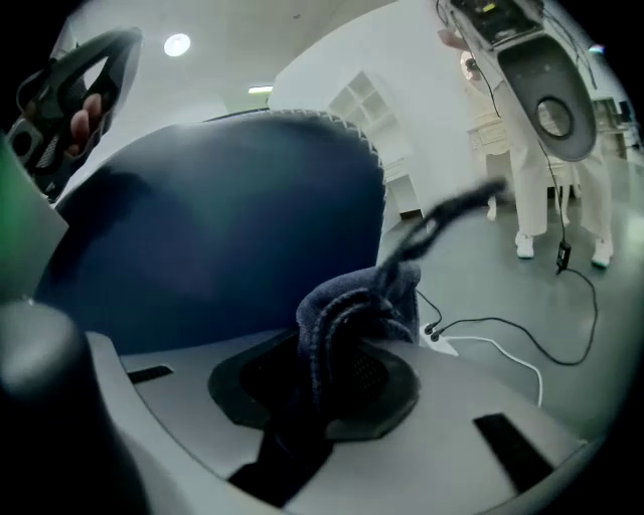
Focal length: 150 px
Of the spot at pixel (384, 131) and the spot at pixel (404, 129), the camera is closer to the spot at pixel (404, 129).
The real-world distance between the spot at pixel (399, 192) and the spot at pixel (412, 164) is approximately 0.73 metres.
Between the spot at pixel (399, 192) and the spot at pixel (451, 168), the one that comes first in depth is the spot at pixel (451, 168).
